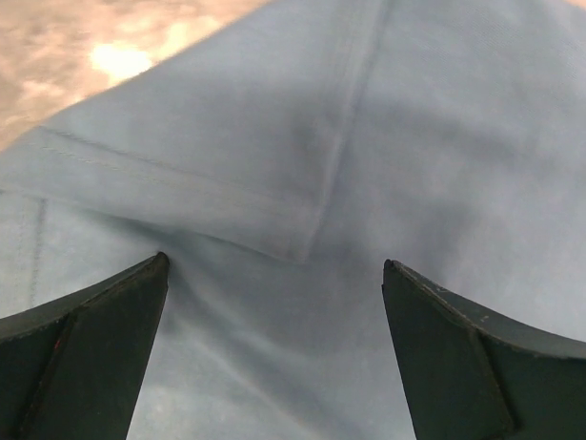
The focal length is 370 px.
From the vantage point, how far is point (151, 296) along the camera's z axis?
0.433 ft

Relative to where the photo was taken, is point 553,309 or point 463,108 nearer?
point 463,108

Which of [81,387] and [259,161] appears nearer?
[81,387]

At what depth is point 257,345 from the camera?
0.17 meters

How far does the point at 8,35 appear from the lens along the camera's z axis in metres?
0.13

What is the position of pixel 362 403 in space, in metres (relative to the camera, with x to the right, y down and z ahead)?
(0.034, 0.089, 0.179)

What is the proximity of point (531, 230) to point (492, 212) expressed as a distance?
2.1 centimetres

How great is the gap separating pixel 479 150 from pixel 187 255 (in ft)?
0.42

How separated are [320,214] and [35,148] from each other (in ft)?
0.37

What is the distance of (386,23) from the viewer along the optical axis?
0.14 meters

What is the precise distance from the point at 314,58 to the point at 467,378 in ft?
0.38

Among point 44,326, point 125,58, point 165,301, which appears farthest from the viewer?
point 165,301

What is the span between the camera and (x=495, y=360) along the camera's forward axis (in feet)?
0.22

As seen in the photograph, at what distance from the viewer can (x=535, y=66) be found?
147 mm

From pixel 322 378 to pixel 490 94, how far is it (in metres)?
0.14

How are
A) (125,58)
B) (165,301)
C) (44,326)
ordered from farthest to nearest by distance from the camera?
1. (165,301)
2. (125,58)
3. (44,326)

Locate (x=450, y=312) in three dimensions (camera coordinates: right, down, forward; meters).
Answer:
(0.038, 0.023, 0.091)

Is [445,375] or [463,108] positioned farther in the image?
[463,108]

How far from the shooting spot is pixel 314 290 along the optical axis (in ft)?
0.53

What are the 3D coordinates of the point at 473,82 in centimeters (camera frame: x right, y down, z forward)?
(7.1, -5.4, 14.6)

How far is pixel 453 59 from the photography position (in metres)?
0.14

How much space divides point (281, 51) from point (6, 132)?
0.349 ft

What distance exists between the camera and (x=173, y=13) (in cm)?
13.1
